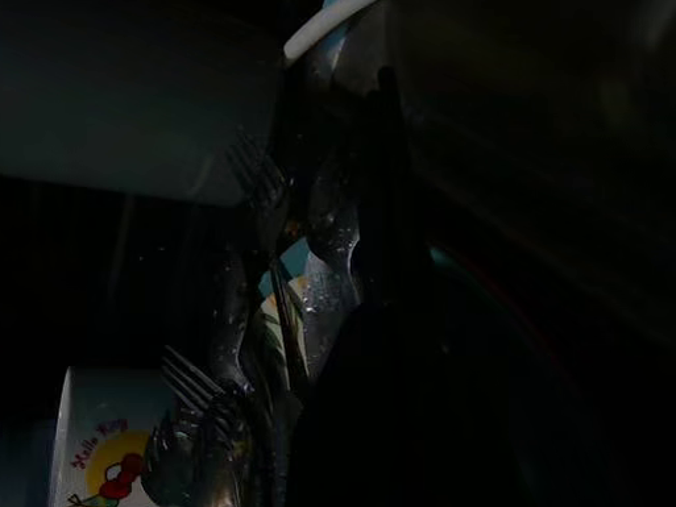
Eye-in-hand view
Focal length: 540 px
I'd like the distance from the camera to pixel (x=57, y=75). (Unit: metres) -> 0.244 metres
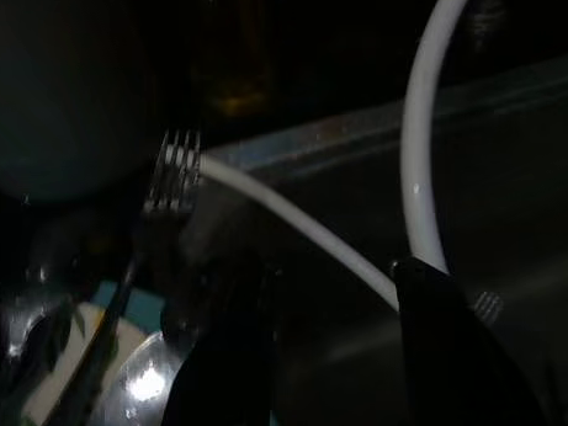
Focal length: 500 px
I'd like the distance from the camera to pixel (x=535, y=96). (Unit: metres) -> 0.347 metres
